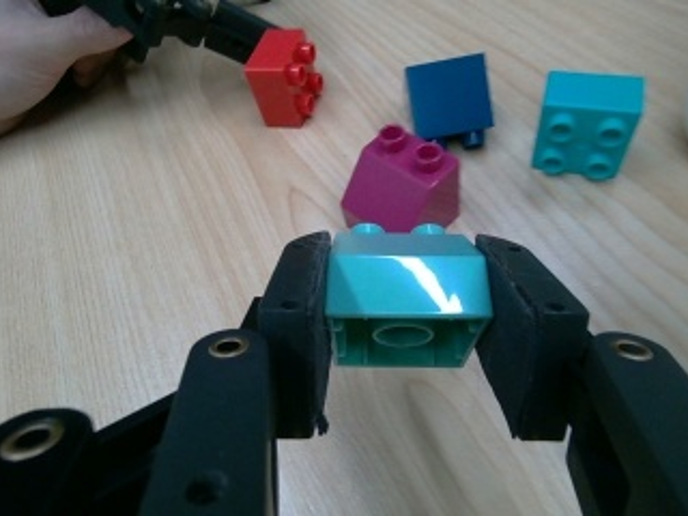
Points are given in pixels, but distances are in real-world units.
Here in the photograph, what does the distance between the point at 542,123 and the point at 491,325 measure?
0.335 feet

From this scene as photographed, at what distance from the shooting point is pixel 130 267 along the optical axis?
194 millimetres

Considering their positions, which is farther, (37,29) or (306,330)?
(37,29)

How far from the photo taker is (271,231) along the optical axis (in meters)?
0.190

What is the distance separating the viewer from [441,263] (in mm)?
94

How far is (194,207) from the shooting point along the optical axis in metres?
0.206

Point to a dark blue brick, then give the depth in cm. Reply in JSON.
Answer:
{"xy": [450, 97], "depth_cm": 18.1}

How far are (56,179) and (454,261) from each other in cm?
22.2

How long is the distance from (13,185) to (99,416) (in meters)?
0.148

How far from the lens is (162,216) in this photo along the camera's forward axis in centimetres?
20.7

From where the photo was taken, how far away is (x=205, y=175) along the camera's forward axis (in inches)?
8.54

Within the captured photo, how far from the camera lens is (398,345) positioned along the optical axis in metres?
0.099

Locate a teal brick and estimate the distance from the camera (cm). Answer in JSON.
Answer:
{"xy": [407, 302], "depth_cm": 9.1}

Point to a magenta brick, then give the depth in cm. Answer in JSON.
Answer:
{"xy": [405, 177], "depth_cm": 15.5}

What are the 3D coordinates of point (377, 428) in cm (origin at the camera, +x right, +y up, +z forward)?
(1.0, -5.1, 13.8)

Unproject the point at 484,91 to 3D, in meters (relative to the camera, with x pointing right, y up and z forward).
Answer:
(0.055, 0.065, 0.179)

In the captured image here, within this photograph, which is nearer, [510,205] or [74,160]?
[510,205]

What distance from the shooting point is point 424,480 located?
5.04 inches

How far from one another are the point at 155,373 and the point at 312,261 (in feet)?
0.330

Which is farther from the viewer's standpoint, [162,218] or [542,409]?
[162,218]
